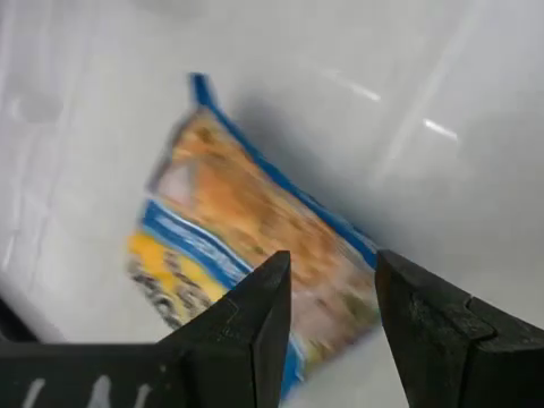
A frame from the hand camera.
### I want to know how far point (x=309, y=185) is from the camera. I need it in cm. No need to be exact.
Estimated at 17 cm.

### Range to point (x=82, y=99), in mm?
Maybe 246 mm.

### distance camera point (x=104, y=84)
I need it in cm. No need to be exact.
That's 23 cm.

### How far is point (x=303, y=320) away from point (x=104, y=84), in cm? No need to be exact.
Somewhere around 19 cm.

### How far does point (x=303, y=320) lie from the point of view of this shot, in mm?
Point (x=303, y=320) sits about 140 mm away.

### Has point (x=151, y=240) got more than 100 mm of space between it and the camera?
yes

